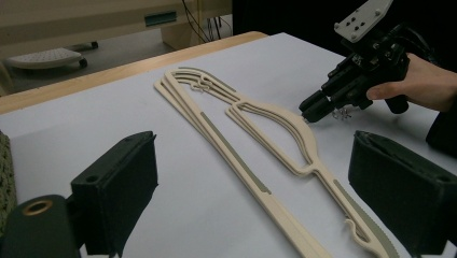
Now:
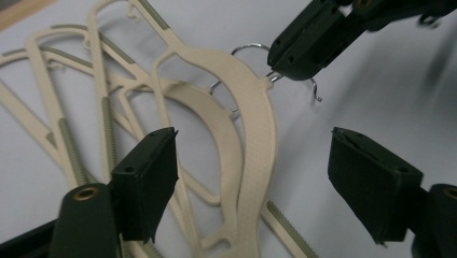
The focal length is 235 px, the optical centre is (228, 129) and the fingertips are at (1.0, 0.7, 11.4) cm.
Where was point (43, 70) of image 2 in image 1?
[179, 87]
